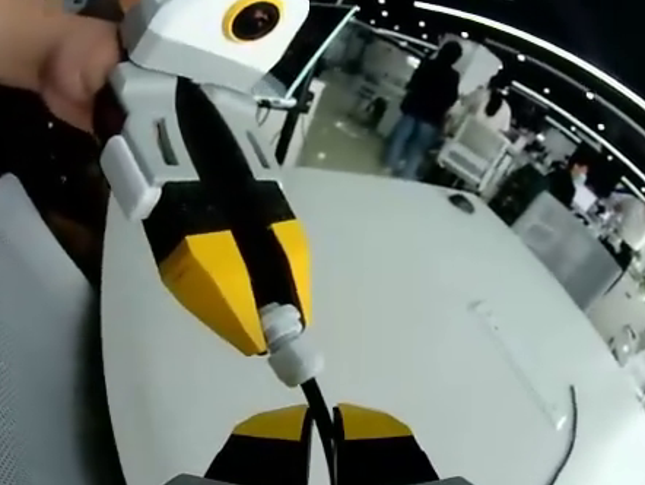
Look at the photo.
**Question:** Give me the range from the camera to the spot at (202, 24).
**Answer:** approx. 95 mm

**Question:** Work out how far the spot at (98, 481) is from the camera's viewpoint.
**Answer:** approx. 154 mm

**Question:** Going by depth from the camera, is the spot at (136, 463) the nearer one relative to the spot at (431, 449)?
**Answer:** yes

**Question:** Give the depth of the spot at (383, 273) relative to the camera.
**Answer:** approx. 508 mm

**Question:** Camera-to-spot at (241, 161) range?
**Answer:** approx. 129 mm

